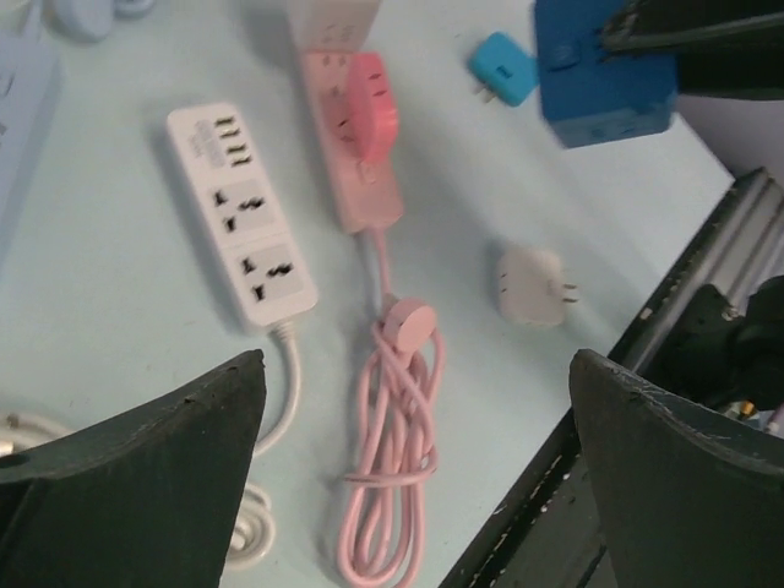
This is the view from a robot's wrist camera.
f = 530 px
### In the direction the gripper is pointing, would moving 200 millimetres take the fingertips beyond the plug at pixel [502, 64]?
no

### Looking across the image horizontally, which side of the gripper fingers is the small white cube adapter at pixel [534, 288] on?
right

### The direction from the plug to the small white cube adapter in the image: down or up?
down

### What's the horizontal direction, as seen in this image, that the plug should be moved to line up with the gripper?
left

